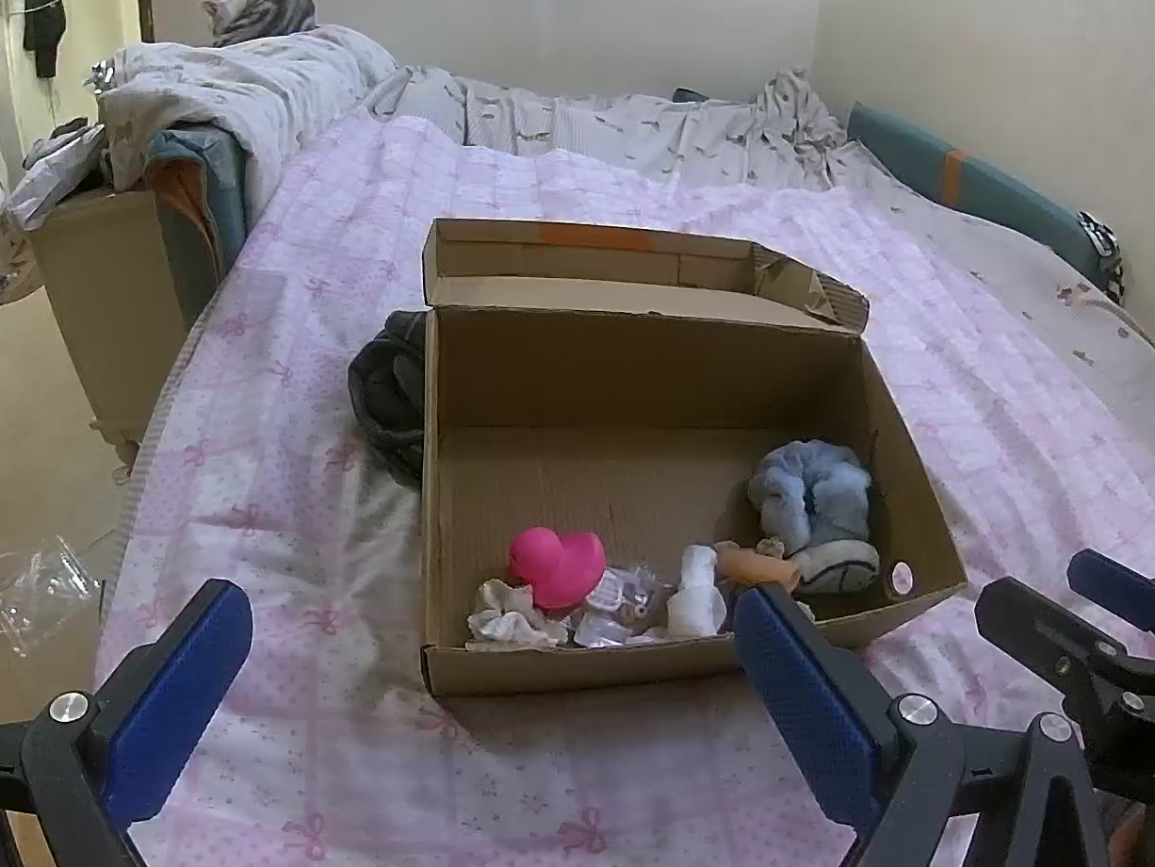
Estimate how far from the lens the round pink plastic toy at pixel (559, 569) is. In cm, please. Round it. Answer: approx. 29 cm
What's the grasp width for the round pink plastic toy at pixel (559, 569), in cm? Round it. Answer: approx. 5 cm
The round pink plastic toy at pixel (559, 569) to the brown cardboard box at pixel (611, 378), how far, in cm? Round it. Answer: approx. 12 cm
